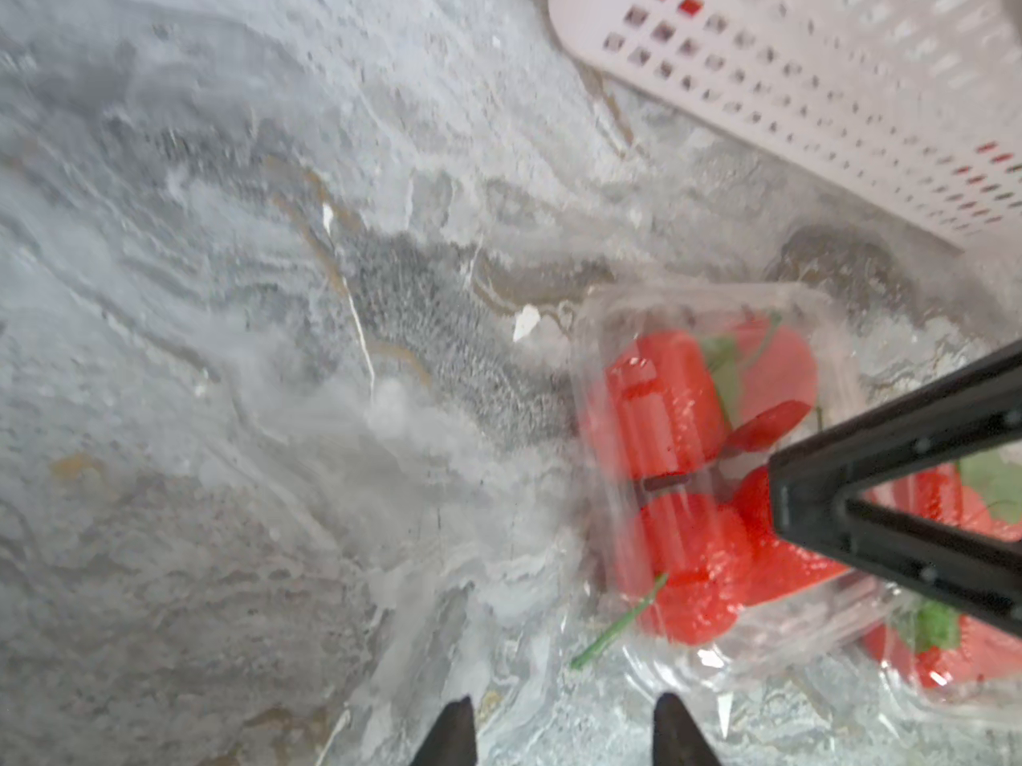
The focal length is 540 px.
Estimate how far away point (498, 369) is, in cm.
16.2
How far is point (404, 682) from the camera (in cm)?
13.5
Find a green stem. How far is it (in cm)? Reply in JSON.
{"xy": [589, 654], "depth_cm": 15.5}
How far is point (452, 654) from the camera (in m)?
0.141
